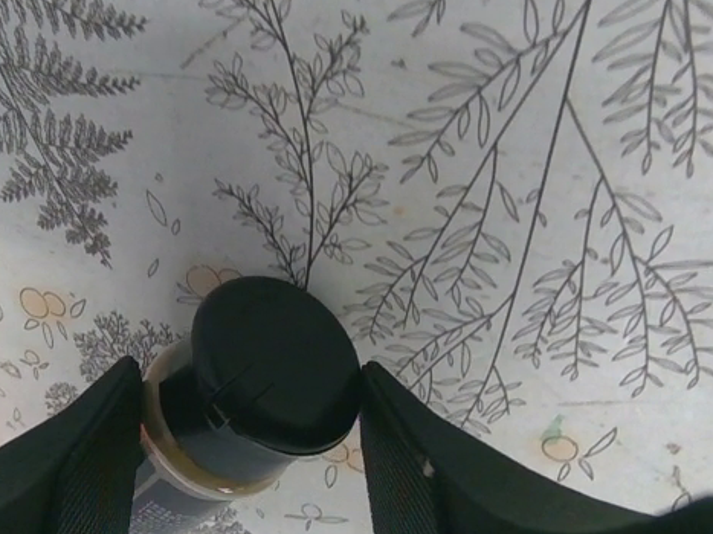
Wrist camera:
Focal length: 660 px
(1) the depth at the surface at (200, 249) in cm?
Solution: Approximately 15.5 cm.
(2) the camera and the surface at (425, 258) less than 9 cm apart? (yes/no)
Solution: No.
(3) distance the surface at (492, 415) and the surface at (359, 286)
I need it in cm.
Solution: Approximately 4.6 cm.
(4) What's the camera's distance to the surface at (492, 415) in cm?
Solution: Approximately 16.2 cm.
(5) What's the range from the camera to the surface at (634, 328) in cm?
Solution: Approximately 14.0 cm.
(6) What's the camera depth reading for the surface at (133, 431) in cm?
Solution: Approximately 11.5 cm.
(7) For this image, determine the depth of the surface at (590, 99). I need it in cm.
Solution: Approximately 11.7 cm.
